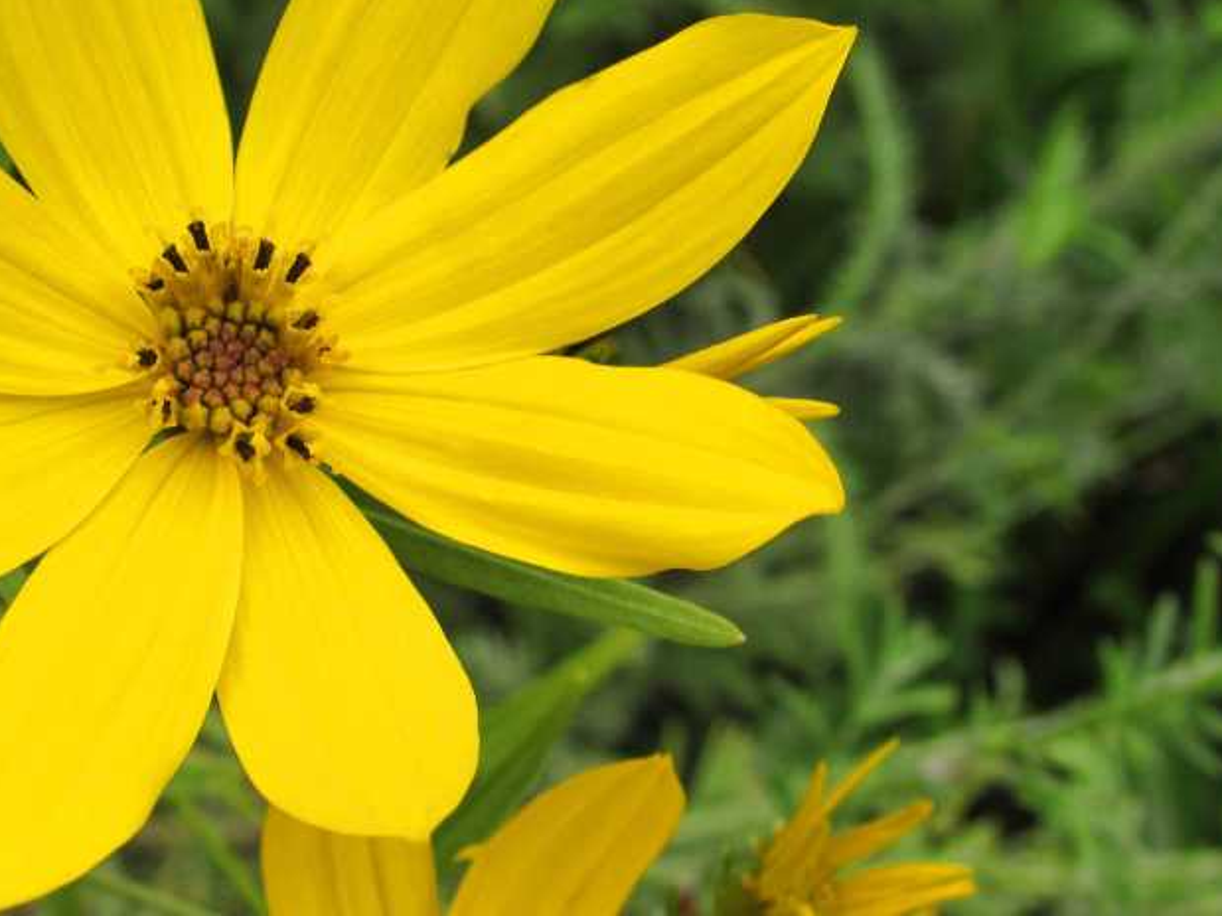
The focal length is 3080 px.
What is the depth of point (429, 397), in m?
0.139
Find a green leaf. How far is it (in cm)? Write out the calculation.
Position in the image: (553, 589)
Edge pixels: (364, 510), (743, 640)
Size in pixels = sqrt((743 - 364)**2 + (640 - 510)**2) = 401 px
Actual size ~ 1.7 cm
Depth = focal length * actual size / size in pixels = 3080 * 1.7 / 401 = 13.1 cm
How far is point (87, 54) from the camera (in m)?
0.139
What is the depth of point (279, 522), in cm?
13.6
